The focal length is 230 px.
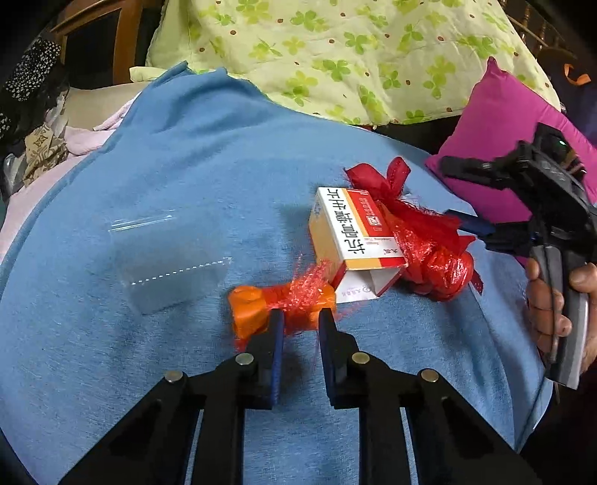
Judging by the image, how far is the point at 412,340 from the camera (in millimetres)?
156

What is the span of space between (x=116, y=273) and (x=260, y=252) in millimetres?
121

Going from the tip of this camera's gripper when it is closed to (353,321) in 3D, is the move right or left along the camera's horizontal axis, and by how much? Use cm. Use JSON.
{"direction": "right", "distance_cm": 4.1}

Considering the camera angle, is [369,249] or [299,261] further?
[299,261]

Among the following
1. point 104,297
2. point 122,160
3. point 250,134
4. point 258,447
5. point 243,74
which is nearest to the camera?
point 258,447

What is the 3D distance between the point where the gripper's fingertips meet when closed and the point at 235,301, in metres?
0.038

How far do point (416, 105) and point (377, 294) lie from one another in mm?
749

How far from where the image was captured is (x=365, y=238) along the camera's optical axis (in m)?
0.149

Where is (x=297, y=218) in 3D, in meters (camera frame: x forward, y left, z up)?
(0.218, 0.001, 0.037)

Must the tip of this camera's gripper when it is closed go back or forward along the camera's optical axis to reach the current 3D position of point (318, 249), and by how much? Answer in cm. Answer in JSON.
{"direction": "forward", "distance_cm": 4.8}

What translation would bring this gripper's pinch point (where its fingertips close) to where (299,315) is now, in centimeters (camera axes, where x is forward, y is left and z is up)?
(0.0, -0.1, 0.1)

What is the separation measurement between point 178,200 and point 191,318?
0.125 m

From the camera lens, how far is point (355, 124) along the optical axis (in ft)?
2.114

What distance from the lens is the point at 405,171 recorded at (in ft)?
0.657

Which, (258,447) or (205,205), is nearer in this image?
(258,447)

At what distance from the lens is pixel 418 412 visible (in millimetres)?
53

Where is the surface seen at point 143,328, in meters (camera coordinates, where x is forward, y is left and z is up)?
(0.120, 0.101, -0.047)

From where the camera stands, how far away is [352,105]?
2.043ft

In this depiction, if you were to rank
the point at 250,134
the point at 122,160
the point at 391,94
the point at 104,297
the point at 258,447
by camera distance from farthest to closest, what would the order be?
the point at 391,94 → the point at 250,134 → the point at 122,160 → the point at 104,297 → the point at 258,447

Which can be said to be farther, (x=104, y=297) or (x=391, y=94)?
(x=391, y=94)

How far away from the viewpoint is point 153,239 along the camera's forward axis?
16.3cm

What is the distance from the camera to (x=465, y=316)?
0.583 feet

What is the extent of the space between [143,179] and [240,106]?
0.929 ft

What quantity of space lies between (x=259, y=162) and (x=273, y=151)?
4.5cm

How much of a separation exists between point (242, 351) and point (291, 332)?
0.032 meters

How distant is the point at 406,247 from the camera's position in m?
0.152

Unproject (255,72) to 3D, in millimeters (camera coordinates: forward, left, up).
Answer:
(503, 124, 537)
